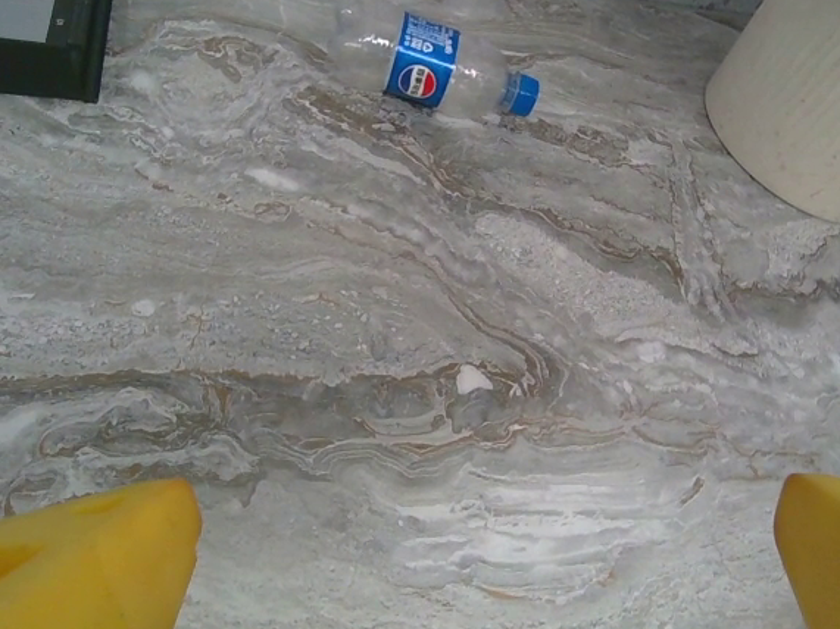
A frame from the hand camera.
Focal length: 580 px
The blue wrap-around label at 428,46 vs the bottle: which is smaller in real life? the blue wrap-around label
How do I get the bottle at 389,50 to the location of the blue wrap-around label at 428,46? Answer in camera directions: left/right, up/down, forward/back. right: 2.8 cm, up: 0.4 cm and forward: 0.1 cm
